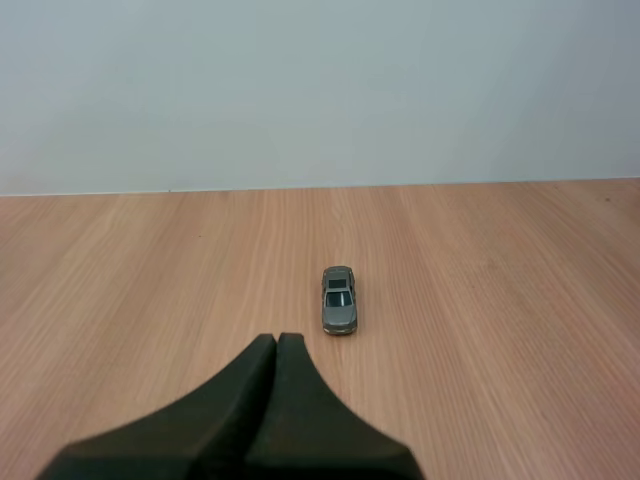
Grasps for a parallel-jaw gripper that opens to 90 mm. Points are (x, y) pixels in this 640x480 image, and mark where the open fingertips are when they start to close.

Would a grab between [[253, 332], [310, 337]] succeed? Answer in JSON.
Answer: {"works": false, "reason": "misses"}

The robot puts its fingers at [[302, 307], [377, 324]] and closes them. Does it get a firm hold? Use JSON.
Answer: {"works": true}

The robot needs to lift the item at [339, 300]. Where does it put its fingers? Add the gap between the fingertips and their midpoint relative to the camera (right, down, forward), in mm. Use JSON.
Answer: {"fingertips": [[309, 305], [368, 304]], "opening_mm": 46, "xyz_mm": [13, 48, 306]}

